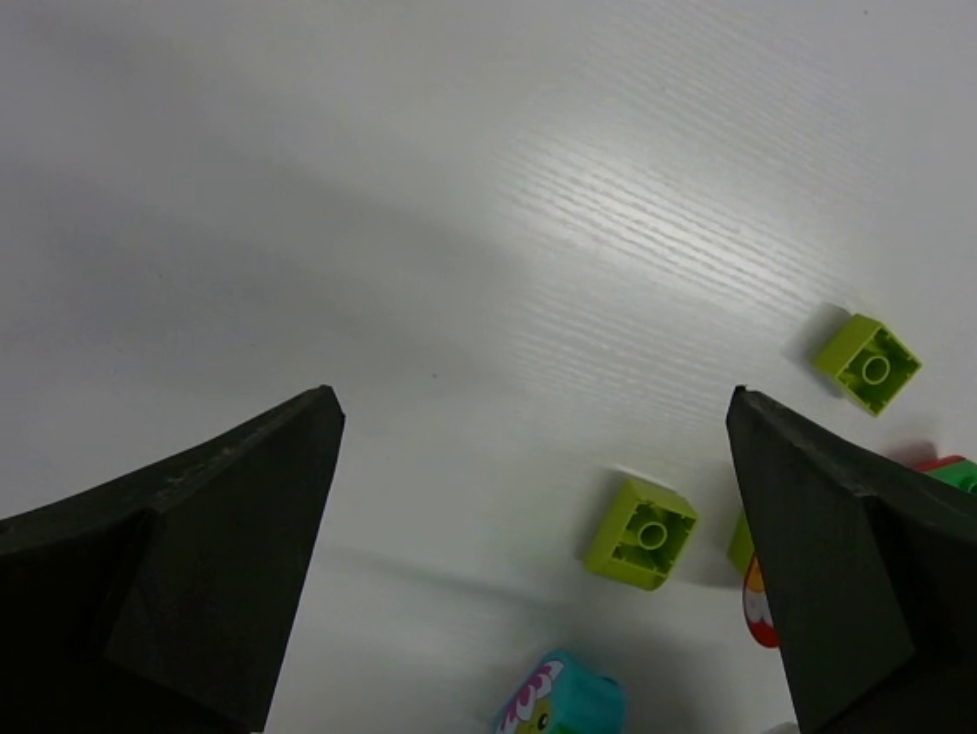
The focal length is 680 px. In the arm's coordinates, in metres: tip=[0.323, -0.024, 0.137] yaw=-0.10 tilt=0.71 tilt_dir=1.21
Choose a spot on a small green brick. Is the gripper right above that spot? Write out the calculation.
Small green brick: at (647, 526)
Going straight down, the gripper lands at: (473, 304)
Gap right in the image ≈ 0.071 m
Gap up in the image ≈ -0.100 m
Image right, in the arm's axes = (cos(yaw), sin(yaw)) = (cos(-0.10), sin(-0.10)) = (0.995, -0.100)
Image up, in the arm's axes = (-sin(yaw), cos(yaw)) = (0.100, 0.995)
Move = gap right · image right + gap up · image up = 0.071 · (0.995, -0.100) + (-0.100) · (0.100, 0.995) = (0.061, -0.107) m
Goal = tip + move = (0.323, -0.024) + (0.061, -0.107) = (0.384, -0.131) m
Length of the move = √(0.061² + (-0.107)²) = 0.123 m
Lined up (within 0.02 m)? 0.123 ≥ 0.02, so no
